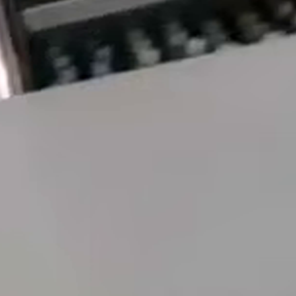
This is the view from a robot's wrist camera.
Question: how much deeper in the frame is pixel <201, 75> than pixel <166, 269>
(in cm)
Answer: ~21.7 cm.

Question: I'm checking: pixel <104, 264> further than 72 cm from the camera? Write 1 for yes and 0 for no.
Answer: 0

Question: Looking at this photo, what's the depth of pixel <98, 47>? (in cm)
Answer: ~128.6 cm.

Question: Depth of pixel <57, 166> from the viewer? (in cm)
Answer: ~45.9 cm.

